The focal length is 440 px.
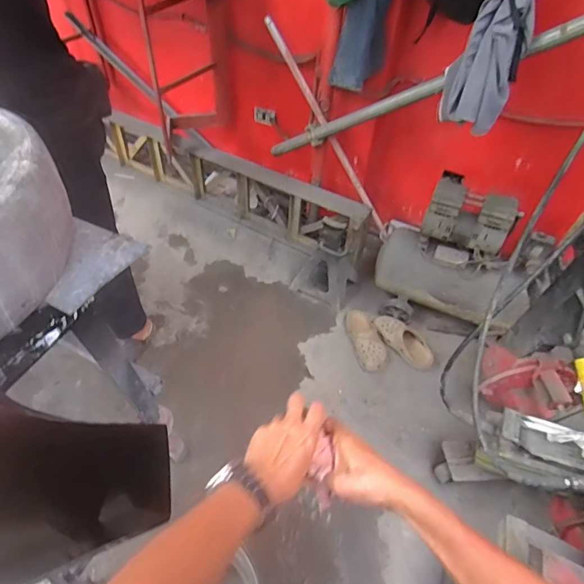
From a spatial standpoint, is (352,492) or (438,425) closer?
(352,492)

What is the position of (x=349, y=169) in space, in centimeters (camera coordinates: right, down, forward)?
(22.0, -48.2, 176.6)

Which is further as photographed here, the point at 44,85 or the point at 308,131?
the point at 308,131

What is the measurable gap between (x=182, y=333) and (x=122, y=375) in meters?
0.855

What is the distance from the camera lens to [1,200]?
1.892 ft

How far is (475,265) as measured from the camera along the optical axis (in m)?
1.613

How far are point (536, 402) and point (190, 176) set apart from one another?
5.608 feet

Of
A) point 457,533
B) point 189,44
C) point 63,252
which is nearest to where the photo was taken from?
point 457,533

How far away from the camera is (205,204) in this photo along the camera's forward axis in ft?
7.279

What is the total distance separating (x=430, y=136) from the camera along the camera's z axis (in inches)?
68.65

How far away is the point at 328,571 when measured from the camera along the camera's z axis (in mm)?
1277

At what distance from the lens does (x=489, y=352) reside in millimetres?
1599

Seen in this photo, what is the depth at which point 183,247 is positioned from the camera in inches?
81.18

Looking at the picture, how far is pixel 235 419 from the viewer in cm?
163.6

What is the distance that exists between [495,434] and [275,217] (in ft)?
4.131

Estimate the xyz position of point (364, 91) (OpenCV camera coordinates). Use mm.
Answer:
(251, -708, 1581)

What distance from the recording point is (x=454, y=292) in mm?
1687

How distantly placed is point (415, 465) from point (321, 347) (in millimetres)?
507

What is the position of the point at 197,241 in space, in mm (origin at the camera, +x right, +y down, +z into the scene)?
(-457, -245, 2093)

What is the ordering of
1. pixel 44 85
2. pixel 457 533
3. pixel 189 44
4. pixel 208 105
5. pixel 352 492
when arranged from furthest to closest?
pixel 208 105 > pixel 189 44 > pixel 44 85 > pixel 352 492 > pixel 457 533

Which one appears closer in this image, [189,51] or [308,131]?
[308,131]

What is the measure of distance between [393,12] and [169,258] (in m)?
1.292

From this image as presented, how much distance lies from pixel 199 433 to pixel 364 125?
132.2 centimetres
